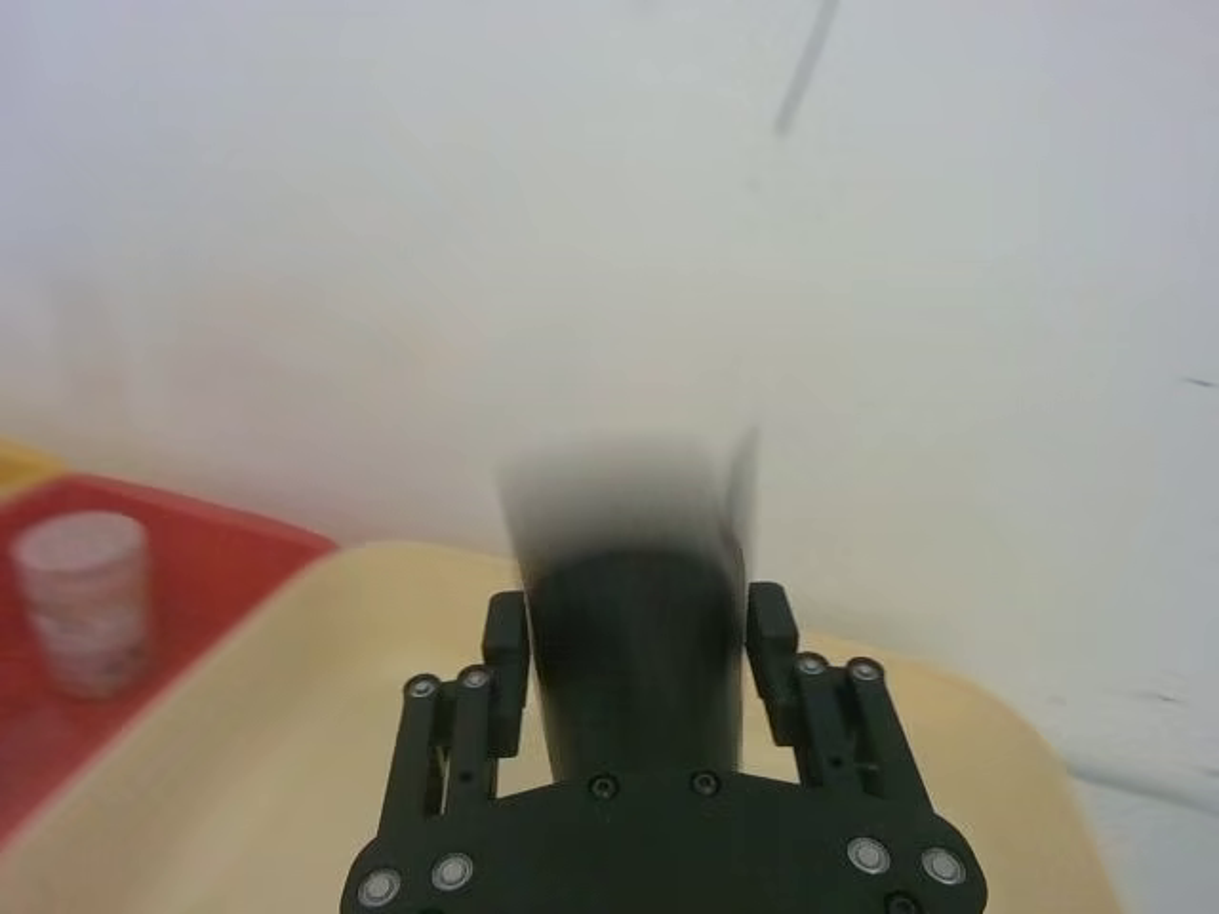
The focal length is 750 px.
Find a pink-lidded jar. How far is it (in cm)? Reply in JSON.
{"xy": [82, 562], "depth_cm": 33.2}
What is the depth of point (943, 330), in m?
0.343
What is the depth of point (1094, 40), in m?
0.283
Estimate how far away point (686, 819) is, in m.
0.107
